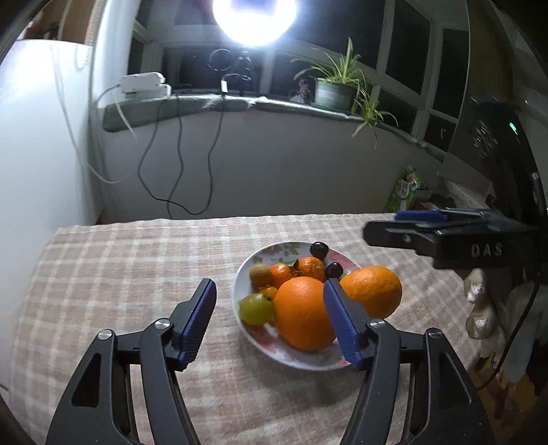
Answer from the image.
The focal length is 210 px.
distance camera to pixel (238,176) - 0.625 metres.
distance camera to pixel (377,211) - 0.932 metres.
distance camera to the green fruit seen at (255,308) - 0.181 metres.
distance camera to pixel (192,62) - 0.925 metres.
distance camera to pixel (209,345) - 0.189 metres.
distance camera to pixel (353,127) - 0.626 metres.
